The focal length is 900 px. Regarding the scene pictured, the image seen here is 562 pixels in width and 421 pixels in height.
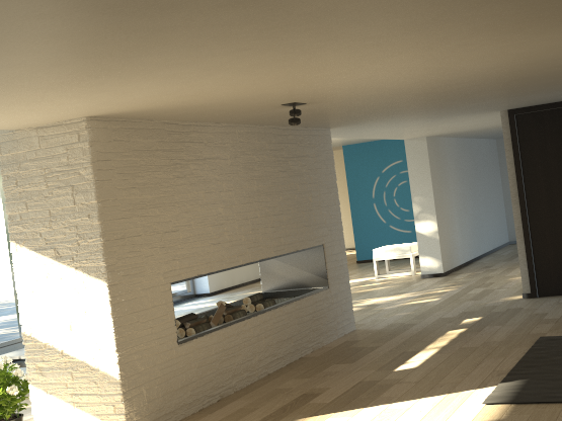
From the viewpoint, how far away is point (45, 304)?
18.0 feet

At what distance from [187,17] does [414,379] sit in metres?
3.81

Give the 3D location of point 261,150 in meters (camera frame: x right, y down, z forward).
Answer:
(-0.15, -0.49, 7.26)

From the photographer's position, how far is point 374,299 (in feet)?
35.6

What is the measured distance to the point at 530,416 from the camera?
479 cm

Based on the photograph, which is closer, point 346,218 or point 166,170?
point 166,170

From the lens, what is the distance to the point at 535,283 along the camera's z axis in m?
9.11

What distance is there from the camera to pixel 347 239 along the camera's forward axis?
20.7 metres

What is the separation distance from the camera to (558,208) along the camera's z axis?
29.6 ft

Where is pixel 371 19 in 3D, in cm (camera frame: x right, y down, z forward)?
(34, -72, 338)

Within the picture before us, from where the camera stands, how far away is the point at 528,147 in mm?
9103

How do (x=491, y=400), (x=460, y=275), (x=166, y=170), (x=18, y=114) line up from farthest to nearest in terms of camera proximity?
(x=460, y=275)
(x=166, y=170)
(x=491, y=400)
(x=18, y=114)

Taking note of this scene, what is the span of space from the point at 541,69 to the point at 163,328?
296cm

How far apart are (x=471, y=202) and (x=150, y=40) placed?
11468 millimetres

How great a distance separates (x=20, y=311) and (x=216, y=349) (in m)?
1.39

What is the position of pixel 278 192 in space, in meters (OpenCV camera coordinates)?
(-0.02, -0.15, 7.46)

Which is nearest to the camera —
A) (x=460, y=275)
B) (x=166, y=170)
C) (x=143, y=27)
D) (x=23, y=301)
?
(x=143, y=27)

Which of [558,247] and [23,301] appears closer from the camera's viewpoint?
[23,301]

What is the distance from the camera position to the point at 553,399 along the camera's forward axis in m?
5.02

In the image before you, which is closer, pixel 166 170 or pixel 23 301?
pixel 23 301

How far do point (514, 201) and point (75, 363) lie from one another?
5.31 meters

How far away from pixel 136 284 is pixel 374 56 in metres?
2.16

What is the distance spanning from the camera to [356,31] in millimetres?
3604
